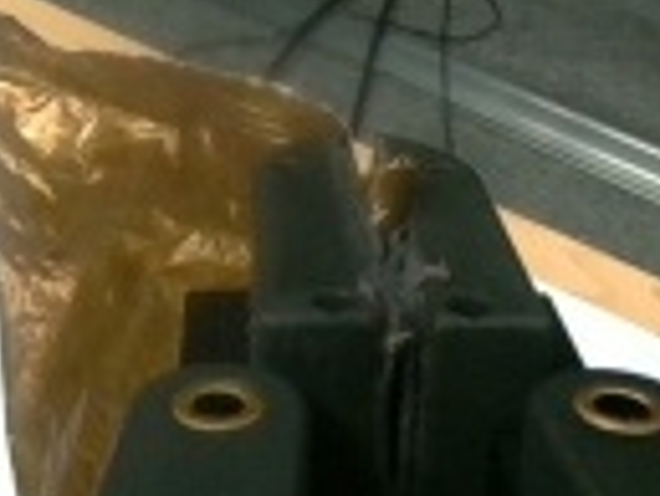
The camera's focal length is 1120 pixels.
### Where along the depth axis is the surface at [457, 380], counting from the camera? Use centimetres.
8.0 cm.

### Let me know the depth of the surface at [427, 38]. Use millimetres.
1537 mm.

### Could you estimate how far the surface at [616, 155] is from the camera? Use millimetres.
1383 mm.

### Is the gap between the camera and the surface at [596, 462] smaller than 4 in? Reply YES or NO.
YES.

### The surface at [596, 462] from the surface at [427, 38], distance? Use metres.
1.502 m.

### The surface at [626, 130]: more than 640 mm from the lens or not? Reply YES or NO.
YES.

